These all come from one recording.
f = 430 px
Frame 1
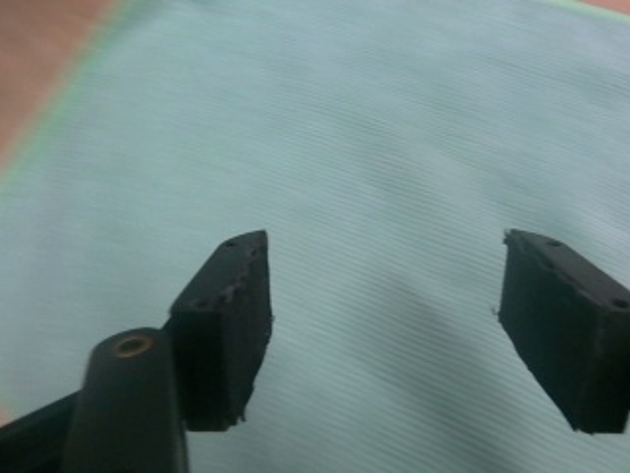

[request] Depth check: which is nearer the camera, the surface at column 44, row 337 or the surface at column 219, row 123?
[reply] the surface at column 44, row 337
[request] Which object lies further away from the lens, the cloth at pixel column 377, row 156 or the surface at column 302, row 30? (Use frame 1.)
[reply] the surface at column 302, row 30
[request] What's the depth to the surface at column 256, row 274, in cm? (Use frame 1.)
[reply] 8.8cm
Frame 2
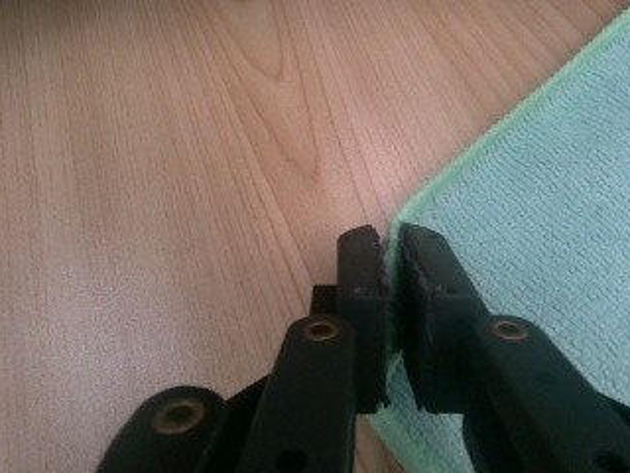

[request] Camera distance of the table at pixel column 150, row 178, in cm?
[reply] 13.2cm
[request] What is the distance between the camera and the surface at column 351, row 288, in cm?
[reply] 7.7cm
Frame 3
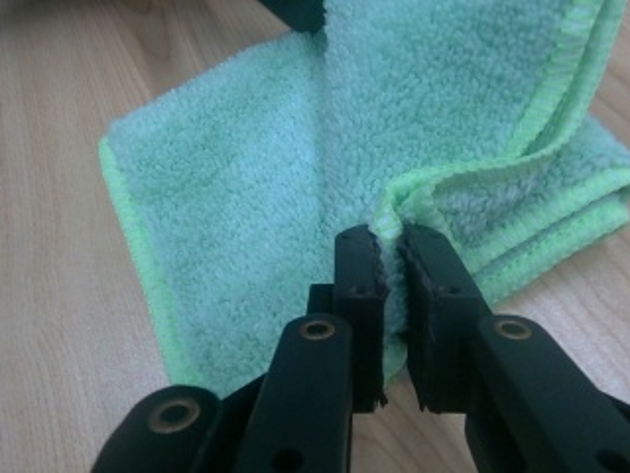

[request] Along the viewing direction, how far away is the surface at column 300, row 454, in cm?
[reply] 5.0cm
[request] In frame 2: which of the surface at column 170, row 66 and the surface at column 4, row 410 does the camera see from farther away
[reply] the surface at column 170, row 66
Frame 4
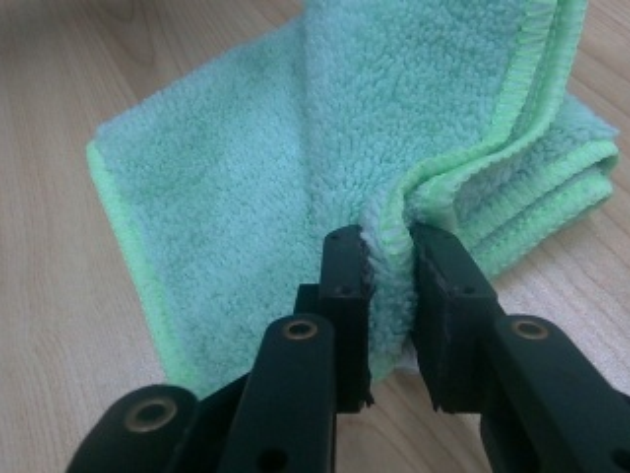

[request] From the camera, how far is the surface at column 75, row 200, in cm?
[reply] 17.2cm
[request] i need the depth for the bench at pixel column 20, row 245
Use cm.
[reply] 16.9cm
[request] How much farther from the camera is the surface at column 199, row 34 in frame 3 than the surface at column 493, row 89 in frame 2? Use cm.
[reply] 6.2cm
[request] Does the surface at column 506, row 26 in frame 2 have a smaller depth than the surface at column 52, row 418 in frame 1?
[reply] no
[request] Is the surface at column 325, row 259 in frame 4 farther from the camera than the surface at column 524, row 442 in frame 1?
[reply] no
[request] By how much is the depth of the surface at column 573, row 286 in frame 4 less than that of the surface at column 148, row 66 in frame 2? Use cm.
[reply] 4.0cm
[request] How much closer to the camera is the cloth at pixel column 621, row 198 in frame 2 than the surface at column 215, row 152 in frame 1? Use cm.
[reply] 5.8cm
